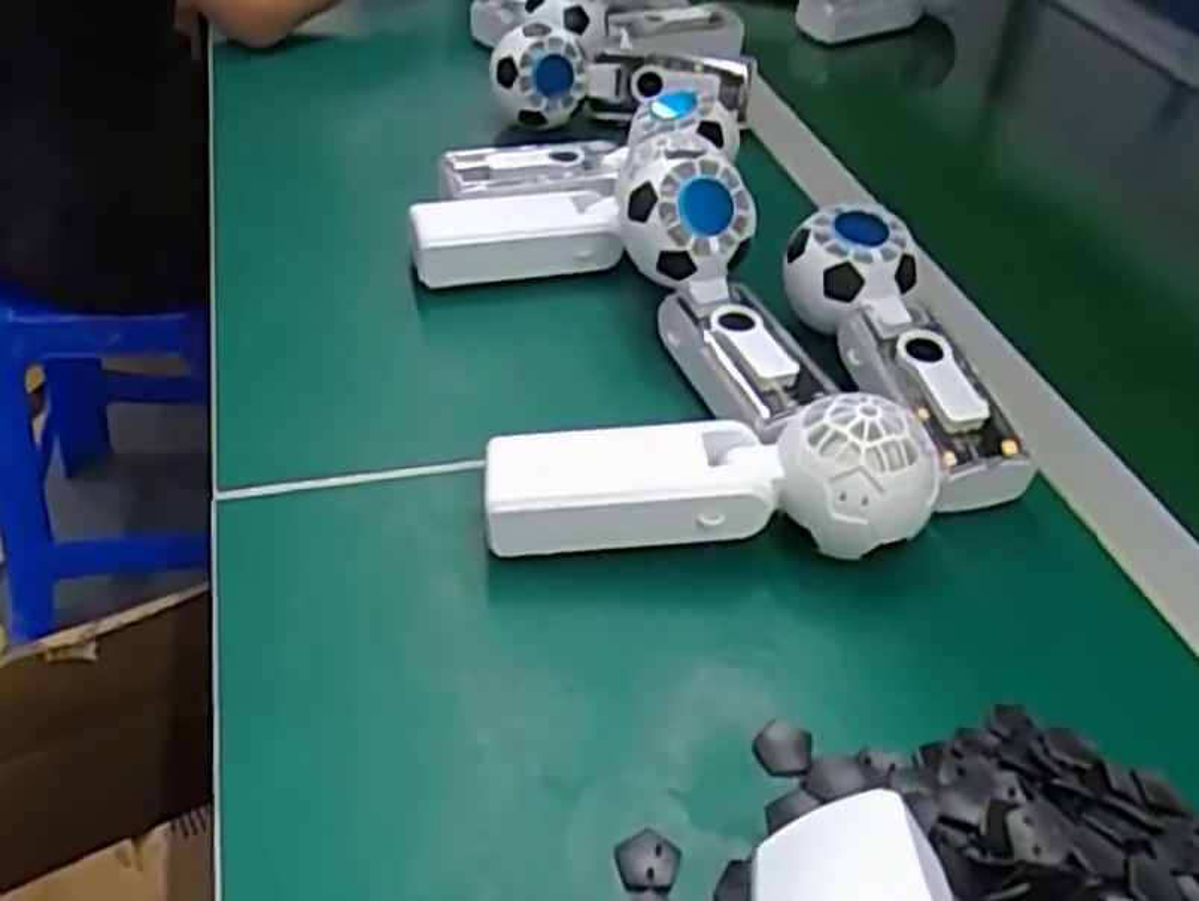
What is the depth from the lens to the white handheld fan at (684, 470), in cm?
42.3
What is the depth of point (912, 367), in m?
0.467
